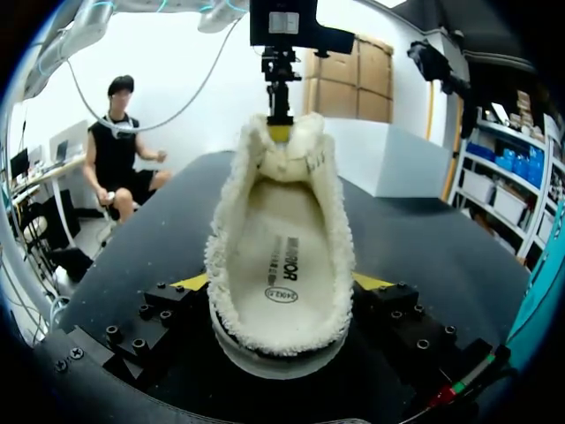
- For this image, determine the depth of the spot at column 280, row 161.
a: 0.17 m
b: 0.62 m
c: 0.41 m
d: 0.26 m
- a
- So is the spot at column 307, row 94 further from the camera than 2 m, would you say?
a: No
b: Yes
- a
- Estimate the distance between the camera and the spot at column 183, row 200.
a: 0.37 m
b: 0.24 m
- b
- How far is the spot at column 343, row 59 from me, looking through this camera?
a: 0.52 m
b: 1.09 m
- b
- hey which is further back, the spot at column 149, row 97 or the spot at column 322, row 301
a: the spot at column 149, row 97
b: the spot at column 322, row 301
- a
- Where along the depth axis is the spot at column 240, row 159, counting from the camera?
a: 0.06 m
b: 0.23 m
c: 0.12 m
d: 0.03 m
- c
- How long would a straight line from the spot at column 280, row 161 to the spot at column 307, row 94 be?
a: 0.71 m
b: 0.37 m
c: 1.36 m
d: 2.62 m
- c
